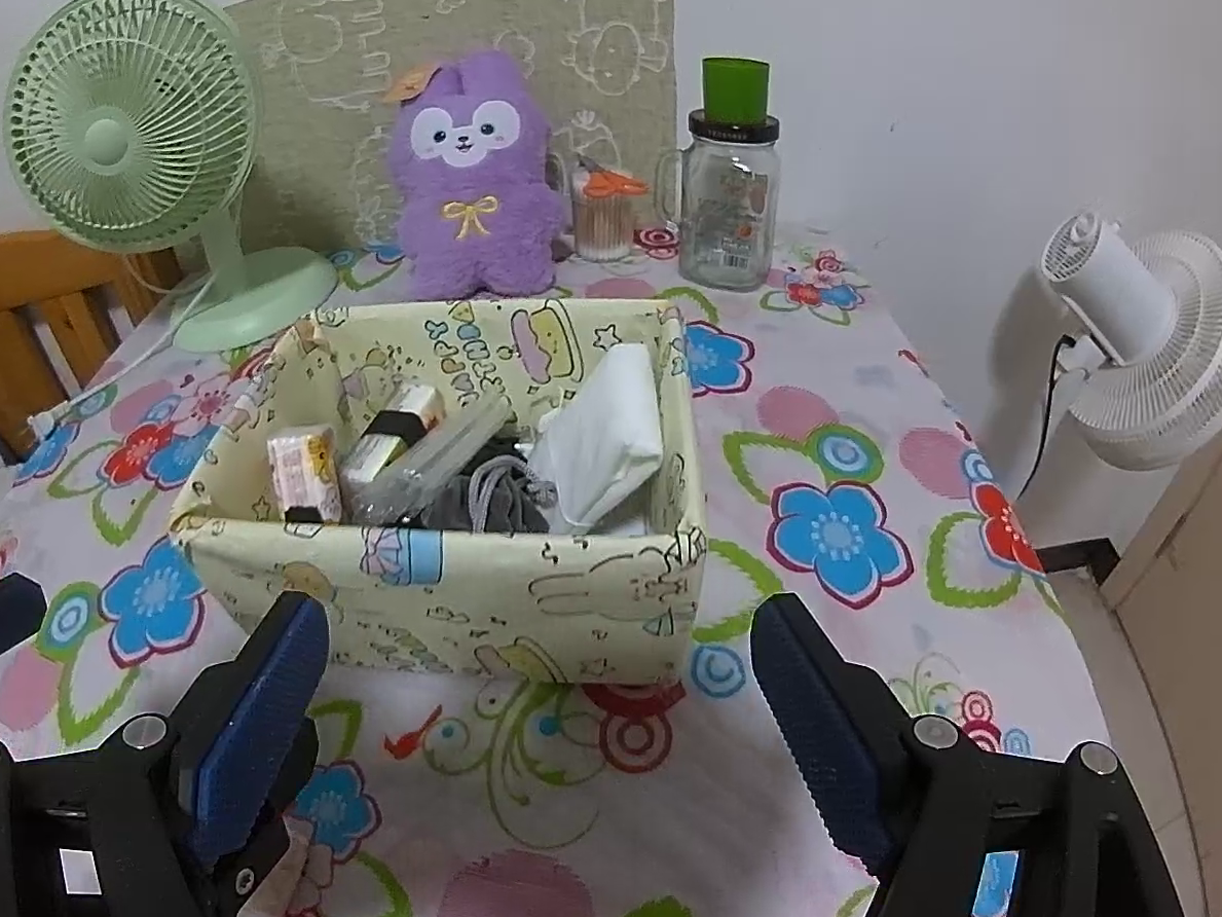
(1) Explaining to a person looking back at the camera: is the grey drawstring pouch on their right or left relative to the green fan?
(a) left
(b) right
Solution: (a) left
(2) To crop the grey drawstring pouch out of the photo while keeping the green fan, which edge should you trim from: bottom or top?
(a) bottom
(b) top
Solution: (a) bottom
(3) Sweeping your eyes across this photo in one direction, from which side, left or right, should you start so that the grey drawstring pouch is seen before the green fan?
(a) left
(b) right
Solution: (b) right
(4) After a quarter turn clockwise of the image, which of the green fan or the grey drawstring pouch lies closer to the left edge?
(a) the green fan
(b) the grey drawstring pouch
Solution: (b) the grey drawstring pouch
